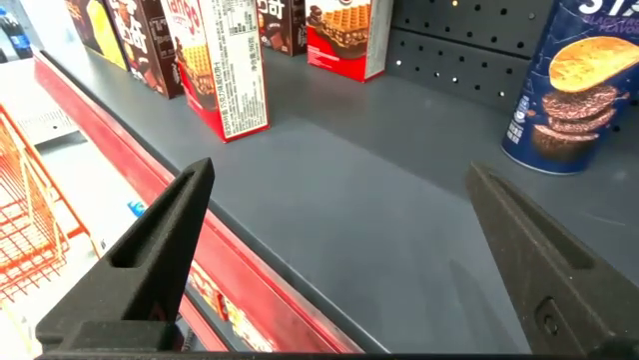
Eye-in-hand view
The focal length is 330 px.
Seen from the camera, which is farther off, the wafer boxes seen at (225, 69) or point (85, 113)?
Point (85, 113)
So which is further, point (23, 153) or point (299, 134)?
Point (23, 153)
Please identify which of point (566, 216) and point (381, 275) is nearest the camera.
Point (381, 275)
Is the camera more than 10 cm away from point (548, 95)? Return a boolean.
True
